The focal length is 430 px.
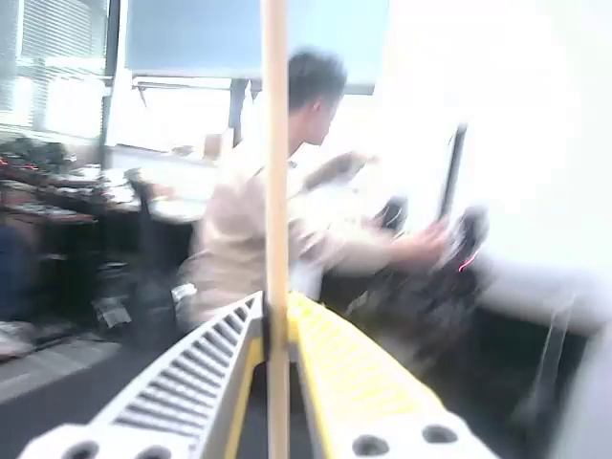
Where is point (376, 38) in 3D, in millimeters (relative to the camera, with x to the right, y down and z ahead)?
(346, -796, 1877)

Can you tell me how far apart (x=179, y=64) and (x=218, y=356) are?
3.015 metres

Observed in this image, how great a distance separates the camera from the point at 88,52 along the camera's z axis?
3.091 m

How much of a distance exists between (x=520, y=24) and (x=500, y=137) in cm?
37.0

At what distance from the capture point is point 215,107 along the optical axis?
2.556 meters

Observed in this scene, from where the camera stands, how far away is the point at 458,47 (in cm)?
156.5

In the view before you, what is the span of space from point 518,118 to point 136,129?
226.9 centimetres

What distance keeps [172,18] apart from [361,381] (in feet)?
10.579

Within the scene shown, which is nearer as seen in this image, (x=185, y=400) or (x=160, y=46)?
(x=185, y=400)

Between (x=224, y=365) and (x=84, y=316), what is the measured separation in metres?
2.196

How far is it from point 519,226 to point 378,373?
4.894 ft

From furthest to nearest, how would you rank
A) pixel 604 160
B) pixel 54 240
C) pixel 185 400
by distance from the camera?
pixel 54 240, pixel 604 160, pixel 185 400

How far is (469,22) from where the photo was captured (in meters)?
1.542

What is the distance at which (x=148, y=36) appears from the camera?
9.838 ft

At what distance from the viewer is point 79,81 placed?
116.24 inches

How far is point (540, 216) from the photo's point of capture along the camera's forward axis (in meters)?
1.371

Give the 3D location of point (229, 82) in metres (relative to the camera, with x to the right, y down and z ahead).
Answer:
(-0.377, -0.810, 2.501)

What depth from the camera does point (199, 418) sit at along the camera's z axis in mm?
79

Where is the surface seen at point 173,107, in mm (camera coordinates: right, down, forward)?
(-775, -738, 2766)

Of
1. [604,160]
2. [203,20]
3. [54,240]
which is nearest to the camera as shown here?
[604,160]

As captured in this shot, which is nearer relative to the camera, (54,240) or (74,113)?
(54,240)

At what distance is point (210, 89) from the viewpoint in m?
2.596

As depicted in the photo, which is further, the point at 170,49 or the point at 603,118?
the point at 170,49
